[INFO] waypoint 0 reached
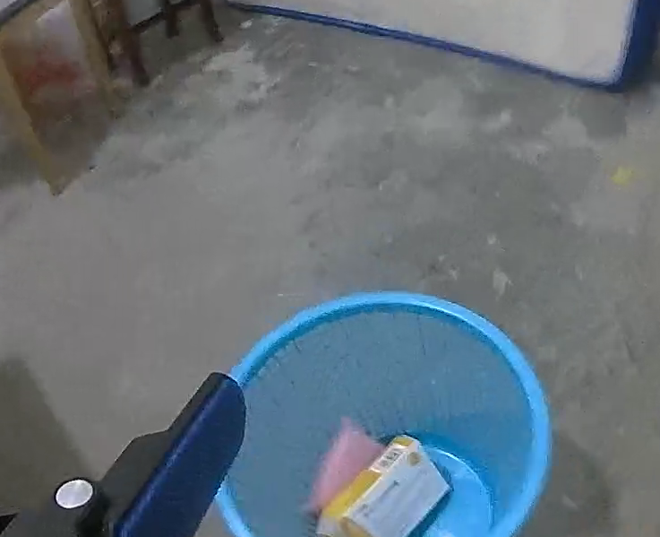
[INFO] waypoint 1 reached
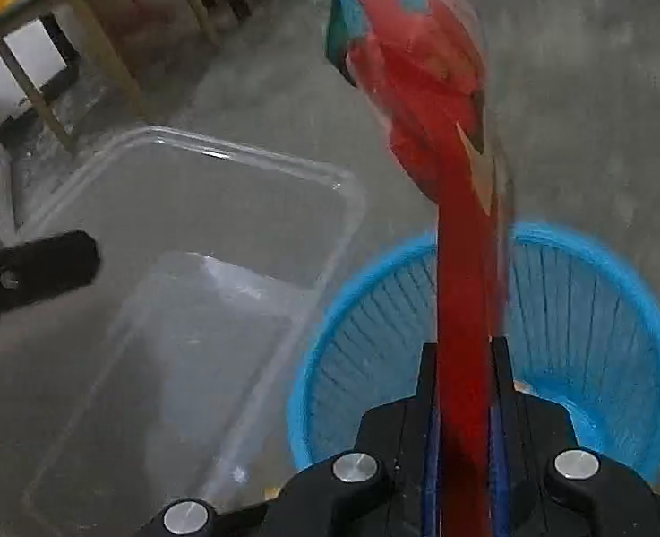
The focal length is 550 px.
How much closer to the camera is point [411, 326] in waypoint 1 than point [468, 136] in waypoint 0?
0.520m

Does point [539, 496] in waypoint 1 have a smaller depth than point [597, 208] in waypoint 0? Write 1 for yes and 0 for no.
1

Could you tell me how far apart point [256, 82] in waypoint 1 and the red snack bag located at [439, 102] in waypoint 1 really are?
about 1.122m

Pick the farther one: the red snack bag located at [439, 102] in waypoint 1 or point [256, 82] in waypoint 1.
point [256, 82] in waypoint 1

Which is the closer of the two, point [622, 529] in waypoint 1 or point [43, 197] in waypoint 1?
point [622, 529] in waypoint 1

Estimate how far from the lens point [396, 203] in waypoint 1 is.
about 0.752m

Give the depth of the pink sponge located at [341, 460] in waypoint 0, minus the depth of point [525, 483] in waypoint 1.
0.437m

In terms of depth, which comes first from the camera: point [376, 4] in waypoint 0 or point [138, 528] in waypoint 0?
point [138, 528] in waypoint 0

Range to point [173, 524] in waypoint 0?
about 0.089m

